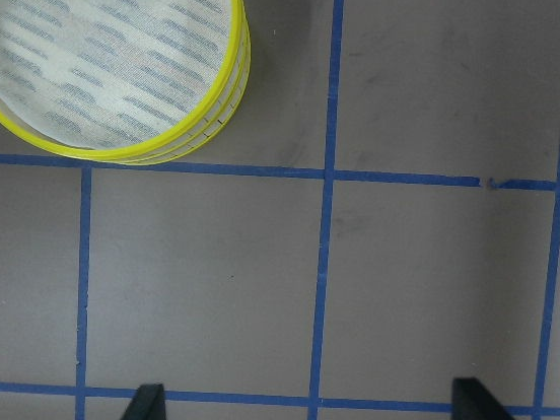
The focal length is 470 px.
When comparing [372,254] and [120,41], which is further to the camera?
[372,254]

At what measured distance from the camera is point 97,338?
483 mm

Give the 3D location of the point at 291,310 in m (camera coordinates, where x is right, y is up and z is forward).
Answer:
(0.012, -0.105, 0.485)

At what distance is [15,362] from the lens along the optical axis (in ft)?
1.587

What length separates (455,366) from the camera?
1.617ft

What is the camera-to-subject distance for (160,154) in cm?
39.3

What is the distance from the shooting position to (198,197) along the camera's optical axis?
474mm

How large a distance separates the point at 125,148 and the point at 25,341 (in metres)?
0.271

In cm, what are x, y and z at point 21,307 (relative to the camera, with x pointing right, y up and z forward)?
(-26.7, -10.1, 47.9)

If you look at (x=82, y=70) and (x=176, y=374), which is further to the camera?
(x=176, y=374)

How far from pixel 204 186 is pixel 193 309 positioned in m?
0.129

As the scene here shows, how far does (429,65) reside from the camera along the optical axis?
1.537 ft

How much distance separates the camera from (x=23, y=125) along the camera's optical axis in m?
0.359

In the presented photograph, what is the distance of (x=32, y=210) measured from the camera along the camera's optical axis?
0.472 metres

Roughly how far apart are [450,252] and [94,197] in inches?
14.47

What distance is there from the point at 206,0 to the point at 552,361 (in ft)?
1.613

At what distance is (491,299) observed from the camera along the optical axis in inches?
19.22

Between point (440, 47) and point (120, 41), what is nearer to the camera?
point (120, 41)

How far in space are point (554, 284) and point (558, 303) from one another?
21 mm

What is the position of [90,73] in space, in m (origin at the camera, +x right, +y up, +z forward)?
(-0.154, 0.111, 0.381)

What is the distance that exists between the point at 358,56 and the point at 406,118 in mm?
78
